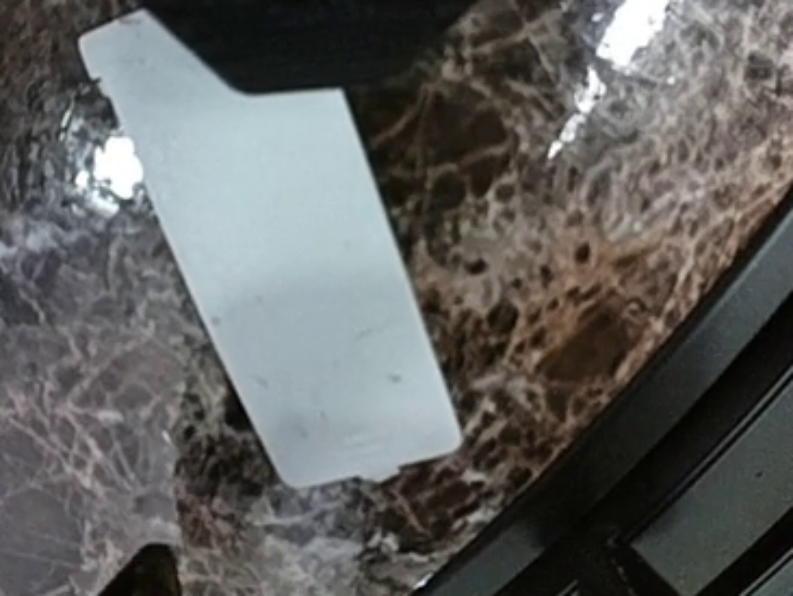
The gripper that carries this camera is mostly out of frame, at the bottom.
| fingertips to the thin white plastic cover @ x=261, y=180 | 6 centimeters |
